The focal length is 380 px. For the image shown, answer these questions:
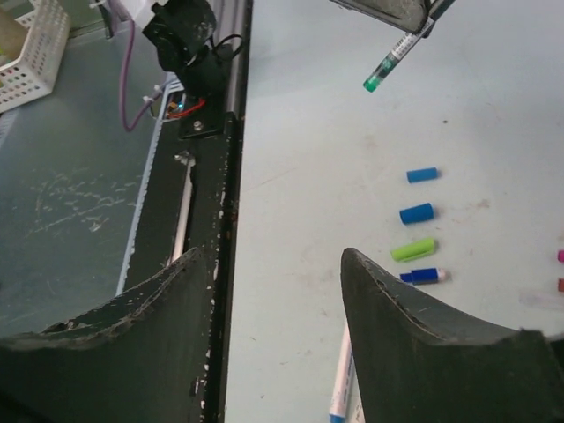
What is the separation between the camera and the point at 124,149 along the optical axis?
57.8 cm

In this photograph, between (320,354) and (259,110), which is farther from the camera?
(259,110)

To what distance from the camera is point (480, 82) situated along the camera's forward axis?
0.465 meters

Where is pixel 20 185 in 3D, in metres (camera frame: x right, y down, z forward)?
(-0.425, -0.042, 0.602)

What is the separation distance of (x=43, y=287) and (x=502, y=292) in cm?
52.4

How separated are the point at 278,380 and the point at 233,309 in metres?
0.086

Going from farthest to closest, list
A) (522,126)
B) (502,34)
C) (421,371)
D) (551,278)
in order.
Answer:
(502,34) > (522,126) > (551,278) > (421,371)

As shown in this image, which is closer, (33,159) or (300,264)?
(300,264)

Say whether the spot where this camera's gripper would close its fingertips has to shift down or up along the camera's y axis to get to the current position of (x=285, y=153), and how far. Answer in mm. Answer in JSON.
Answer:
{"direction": "up", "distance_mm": 92}

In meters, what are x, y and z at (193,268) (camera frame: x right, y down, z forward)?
(-0.030, 0.019, 0.127)

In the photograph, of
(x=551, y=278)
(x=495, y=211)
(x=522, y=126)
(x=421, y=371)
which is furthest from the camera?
(x=522, y=126)

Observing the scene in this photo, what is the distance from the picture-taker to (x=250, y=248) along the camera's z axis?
0.431 meters

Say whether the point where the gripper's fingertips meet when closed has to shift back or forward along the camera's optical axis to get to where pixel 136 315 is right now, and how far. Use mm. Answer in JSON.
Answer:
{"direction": "back", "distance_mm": 65}

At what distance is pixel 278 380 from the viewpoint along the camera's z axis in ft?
1.150

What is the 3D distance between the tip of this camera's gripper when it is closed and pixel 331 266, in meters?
0.254

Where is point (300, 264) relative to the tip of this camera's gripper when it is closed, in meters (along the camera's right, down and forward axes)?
(0.024, 0.039, 0.256)

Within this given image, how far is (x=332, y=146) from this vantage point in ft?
1.556

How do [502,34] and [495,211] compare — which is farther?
[502,34]

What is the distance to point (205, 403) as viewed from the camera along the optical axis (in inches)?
13.98

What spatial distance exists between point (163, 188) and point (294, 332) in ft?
0.881

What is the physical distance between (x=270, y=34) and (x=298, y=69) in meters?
0.113

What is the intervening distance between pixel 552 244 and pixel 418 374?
354mm

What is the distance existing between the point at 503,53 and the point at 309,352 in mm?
434

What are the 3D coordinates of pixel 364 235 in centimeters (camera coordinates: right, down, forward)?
(8.6, 2.6, 40.2)

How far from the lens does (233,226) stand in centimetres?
46.3

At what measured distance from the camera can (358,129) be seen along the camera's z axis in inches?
18.81

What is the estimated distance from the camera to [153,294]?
0.098 metres
